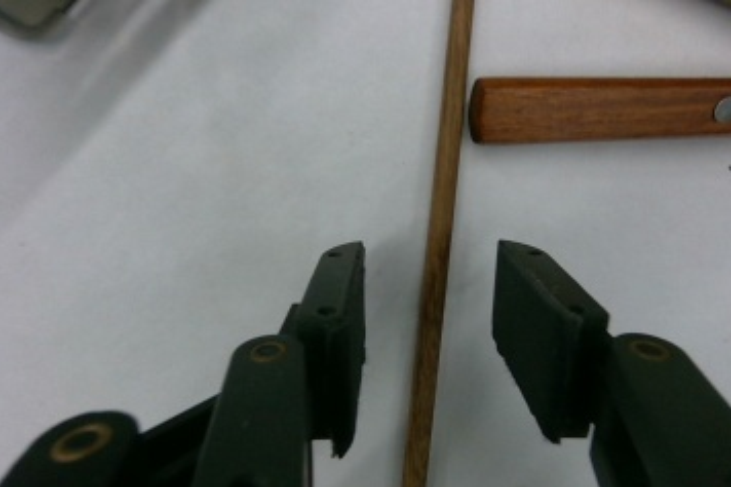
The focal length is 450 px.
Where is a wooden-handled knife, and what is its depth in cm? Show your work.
Location: (526, 109)
Edges: (648, 79), (648, 136)
Size in pixels = 136 − 79 = 57 px
True size ≈ 1.4 cm
Depth = focal length × true size / size in pixels = 450 × 1.4 / 57 = 11.1 cm
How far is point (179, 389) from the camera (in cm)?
12.7
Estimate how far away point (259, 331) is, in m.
0.126
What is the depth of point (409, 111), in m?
0.120
